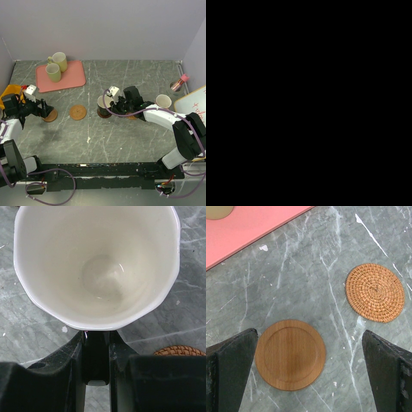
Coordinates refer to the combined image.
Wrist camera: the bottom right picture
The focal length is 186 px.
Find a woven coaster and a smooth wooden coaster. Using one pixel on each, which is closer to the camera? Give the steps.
Woven coaster: pixel (375, 292), depth ≈ 28.8 cm
Smooth wooden coaster: pixel (289, 354), depth ≈ 23.8 cm
Comparison: 23.8 < 28.8
Closer to the camera: smooth wooden coaster
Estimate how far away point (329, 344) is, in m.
0.257
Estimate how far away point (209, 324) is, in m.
0.237
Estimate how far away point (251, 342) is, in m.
0.137
